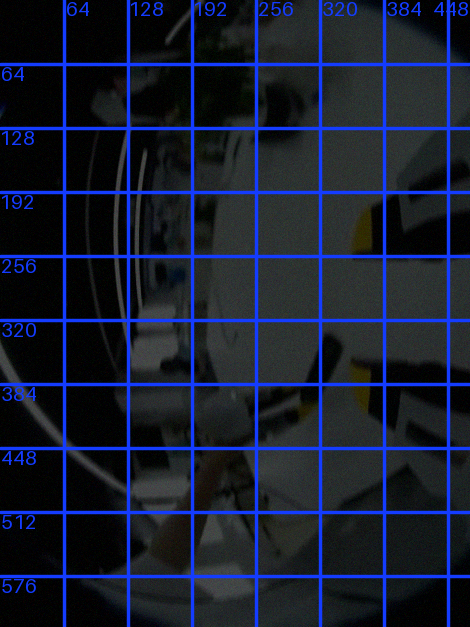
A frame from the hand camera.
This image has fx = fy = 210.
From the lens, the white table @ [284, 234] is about 41.4cm away.
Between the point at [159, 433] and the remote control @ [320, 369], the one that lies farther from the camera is the point at [159, 433].
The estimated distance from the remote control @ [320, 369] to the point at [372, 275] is 16.2cm.
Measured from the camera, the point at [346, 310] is 27.4cm away.
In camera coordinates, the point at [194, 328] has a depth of 327.2cm.
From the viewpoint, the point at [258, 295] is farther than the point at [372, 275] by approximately 33.3cm.
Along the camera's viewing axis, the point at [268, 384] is 51.9cm out.
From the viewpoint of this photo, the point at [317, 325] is 33.5cm away.
